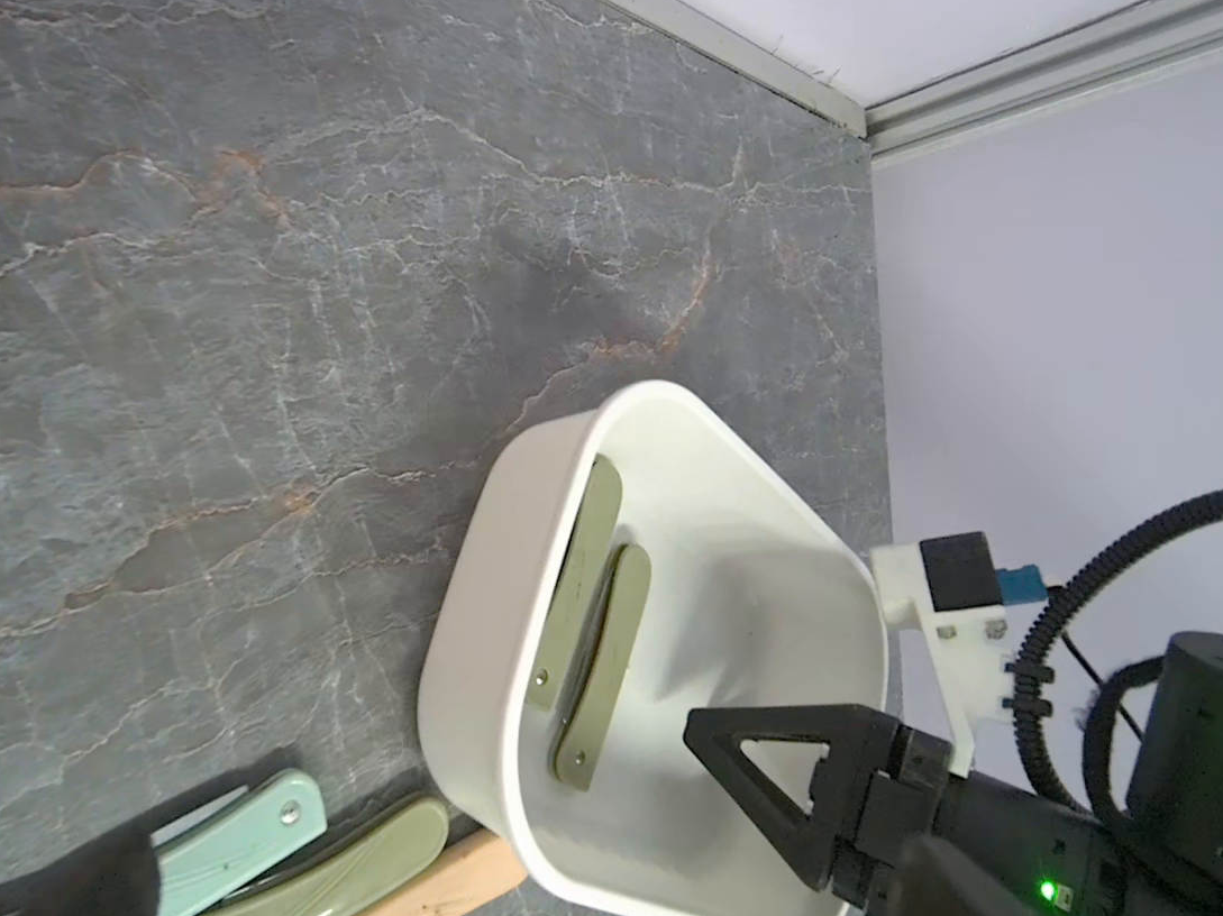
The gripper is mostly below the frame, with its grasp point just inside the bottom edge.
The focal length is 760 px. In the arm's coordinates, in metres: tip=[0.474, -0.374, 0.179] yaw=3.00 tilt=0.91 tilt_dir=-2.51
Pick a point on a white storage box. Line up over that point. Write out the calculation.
White storage box: at (712, 634)
Where the gripper would land: (119, 708)
Error right in the image ≈ 0.258 m
Error up in the image ≈ 0.002 m
Image right, in the arm's axes = (cos(yaw), sin(yaw)) = (cos(3.00), sin(3.00)) = (-0.990, 0.141)
Image up, in the arm's axes = (-sin(yaw), cos(yaw)) = (-0.141, -0.990)
Move = error right · image right + error up · image up = 0.258 · (-0.990, 0.141) + 0.002 · (-0.141, -0.990) = (-0.256, 0.034) m
Target = tip + move = (0.474, -0.374) + (-0.256, 0.034) = (0.218, -0.340) m
Distance to move = √((-0.256)² + 0.034²) = 0.258 m
Lined up before moving (within 0.02 m)? 0.258 ≥ 0.02, so no
